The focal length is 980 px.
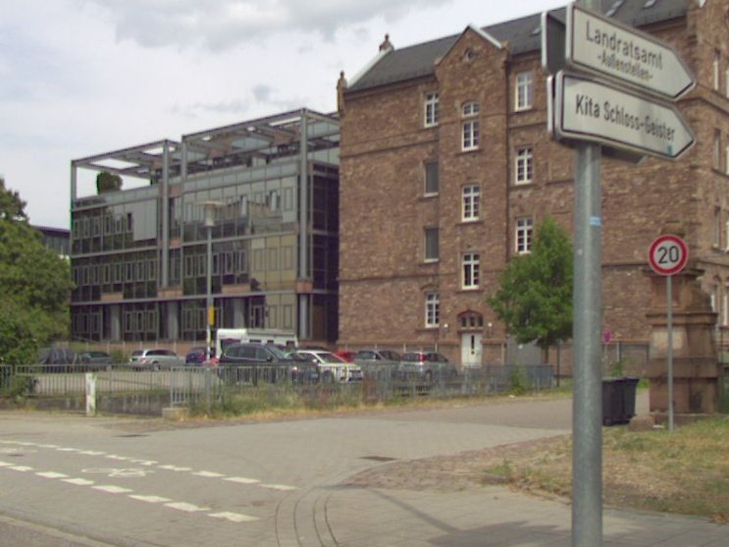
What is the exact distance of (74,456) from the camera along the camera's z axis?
537 inches

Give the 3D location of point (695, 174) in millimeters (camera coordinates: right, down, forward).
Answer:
(15766, -4572, 48821)

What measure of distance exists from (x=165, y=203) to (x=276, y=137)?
400 inches

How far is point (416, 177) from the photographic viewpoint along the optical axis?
58.9 m

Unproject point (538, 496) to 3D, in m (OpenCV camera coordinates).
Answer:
(1.77, 2.23, 10.13)

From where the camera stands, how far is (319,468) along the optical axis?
1279cm

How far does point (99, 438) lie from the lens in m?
17.2

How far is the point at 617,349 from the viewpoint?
46080mm

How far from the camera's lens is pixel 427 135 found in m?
58.6

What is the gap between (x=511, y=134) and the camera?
55.1 metres

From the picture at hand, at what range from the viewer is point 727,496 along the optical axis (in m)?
9.69

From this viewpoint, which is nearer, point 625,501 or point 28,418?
point 625,501

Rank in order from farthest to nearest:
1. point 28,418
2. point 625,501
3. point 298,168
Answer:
point 298,168 > point 28,418 > point 625,501

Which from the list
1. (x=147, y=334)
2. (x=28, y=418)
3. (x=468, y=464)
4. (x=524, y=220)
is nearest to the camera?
(x=468, y=464)

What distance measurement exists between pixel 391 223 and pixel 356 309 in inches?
221

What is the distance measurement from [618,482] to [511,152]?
45.4 m

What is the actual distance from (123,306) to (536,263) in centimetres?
4043

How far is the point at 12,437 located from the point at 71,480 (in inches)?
277

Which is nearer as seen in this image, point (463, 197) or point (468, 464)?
point (468, 464)

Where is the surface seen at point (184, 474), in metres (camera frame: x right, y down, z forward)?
(-2.18, 2.36, 11.61)

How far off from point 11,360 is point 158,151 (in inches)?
1969

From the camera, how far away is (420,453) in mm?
15173

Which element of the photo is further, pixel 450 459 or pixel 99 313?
pixel 99 313
